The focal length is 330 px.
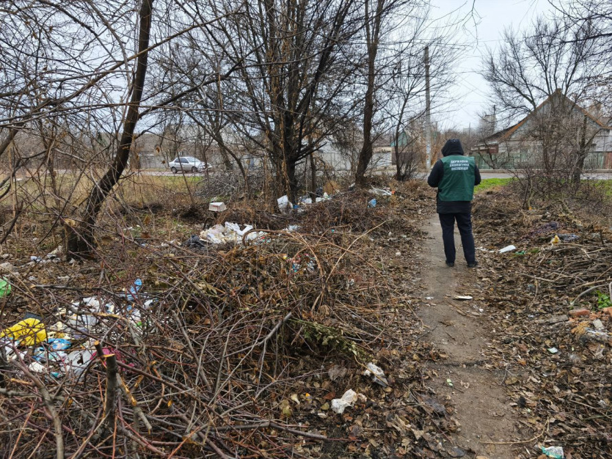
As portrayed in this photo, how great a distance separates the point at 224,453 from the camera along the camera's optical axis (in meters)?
1.68

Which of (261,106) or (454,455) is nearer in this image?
(454,455)

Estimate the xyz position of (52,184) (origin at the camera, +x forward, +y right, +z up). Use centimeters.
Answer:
(292, -221, 39)

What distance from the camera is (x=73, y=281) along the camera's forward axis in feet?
9.64

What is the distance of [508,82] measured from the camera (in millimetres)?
17812

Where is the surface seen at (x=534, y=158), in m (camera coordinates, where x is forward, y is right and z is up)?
(8.95, 6.13, 1.91)

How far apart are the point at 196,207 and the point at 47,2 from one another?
5.76 m

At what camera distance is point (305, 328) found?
2607 millimetres

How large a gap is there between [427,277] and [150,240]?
340 cm

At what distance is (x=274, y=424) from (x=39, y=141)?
2.86 meters

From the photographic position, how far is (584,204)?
8039 mm

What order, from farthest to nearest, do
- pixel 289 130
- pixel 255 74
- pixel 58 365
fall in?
pixel 289 130
pixel 255 74
pixel 58 365

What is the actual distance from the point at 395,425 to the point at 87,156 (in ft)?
10.5

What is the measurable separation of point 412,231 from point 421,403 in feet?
15.4

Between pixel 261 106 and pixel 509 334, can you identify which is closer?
pixel 509 334

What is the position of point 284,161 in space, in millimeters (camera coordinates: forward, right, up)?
(7258, -471, 1488)

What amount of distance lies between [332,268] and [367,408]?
3.87ft

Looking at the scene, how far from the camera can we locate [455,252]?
482 cm

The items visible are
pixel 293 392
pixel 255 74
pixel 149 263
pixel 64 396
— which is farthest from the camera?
pixel 255 74

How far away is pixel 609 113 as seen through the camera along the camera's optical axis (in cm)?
858

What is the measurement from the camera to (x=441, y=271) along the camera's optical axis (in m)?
4.62

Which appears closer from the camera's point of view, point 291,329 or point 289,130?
point 291,329

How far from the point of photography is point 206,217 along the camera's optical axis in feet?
22.5
